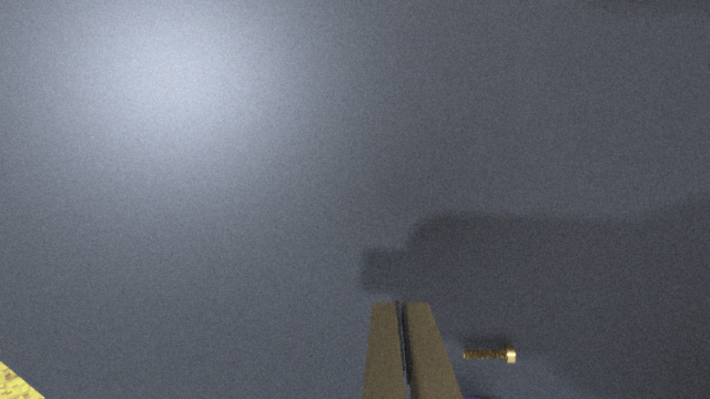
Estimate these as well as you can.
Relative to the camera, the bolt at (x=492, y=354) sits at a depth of 14.1 cm.
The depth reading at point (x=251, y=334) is 15.0 cm.
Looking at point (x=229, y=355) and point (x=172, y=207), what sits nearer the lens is point (x=172, y=207).
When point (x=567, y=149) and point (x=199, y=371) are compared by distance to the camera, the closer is point (x=567, y=149).
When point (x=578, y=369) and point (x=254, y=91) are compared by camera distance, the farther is point (x=578, y=369).
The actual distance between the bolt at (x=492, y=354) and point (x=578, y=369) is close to 3.2 cm.
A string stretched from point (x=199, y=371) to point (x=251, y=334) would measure 2.9 cm.
